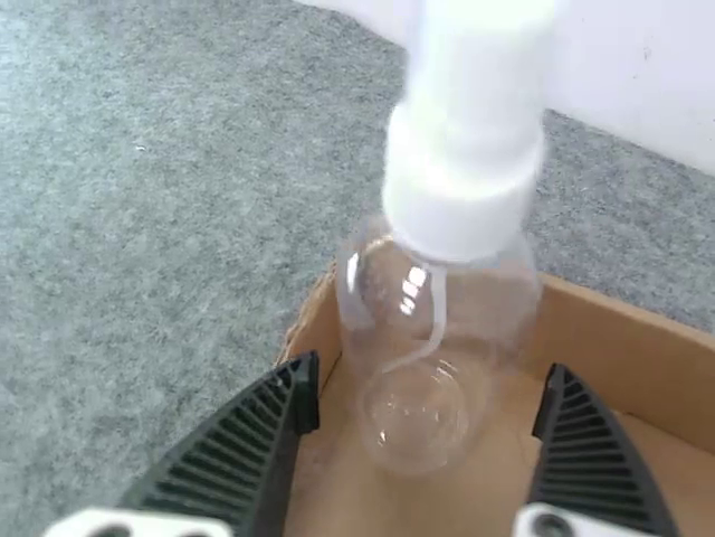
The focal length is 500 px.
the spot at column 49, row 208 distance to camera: 9.0 in
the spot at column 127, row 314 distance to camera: 7.9 in
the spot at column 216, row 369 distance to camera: 7.8 in
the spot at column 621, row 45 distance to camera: 8.9 in
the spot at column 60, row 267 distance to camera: 8.3 in
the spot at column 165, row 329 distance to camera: 7.9 in
